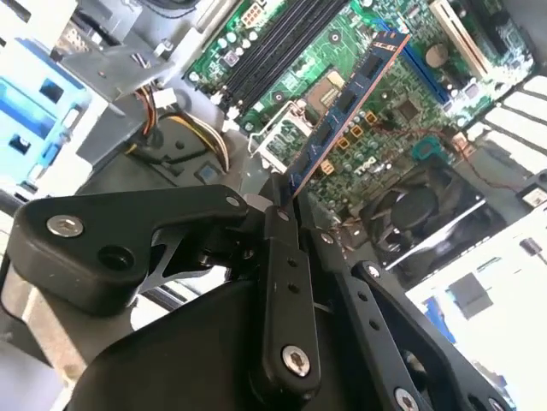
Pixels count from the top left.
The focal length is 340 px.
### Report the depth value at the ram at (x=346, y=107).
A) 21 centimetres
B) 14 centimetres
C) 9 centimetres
B) 14 centimetres

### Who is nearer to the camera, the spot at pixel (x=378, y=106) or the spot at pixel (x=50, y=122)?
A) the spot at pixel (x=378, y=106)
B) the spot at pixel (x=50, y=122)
B) the spot at pixel (x=50, y=122)

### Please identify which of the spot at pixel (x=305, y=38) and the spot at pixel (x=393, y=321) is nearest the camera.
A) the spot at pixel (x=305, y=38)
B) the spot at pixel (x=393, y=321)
B) the spot at pixel (x=393, y=321)

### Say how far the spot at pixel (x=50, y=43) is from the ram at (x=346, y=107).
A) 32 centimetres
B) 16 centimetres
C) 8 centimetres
B) 16 centimetres

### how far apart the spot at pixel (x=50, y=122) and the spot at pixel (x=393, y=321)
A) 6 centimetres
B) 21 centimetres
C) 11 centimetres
B) 21 centimetres

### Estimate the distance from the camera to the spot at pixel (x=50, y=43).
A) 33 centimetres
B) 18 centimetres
B) 18 centimetres

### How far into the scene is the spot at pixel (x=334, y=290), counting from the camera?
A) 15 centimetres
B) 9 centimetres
B) 9 centimetres

